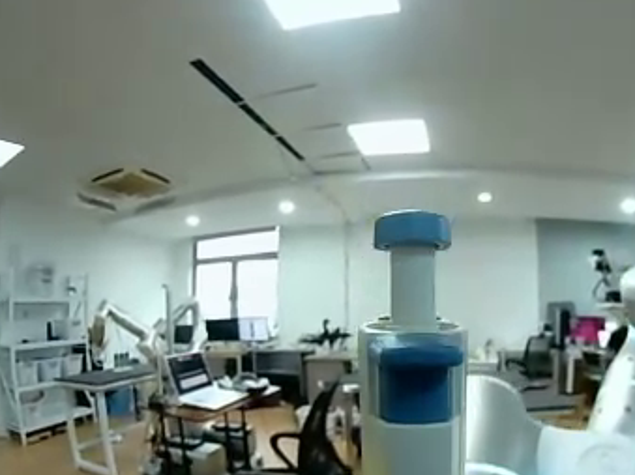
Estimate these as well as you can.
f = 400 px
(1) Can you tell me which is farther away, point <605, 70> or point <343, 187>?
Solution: Point <343, 187>.
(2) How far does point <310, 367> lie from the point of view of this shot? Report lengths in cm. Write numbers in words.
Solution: Three hundred eighty-six centimetres.
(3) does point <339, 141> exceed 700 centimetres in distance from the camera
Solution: No.
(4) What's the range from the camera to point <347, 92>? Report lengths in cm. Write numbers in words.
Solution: Two hundred fifty-seven centimetres.
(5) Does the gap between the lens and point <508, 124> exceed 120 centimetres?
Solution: Yes.
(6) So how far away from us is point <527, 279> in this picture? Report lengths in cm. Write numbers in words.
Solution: Four hundred seventy-eight centimetres.
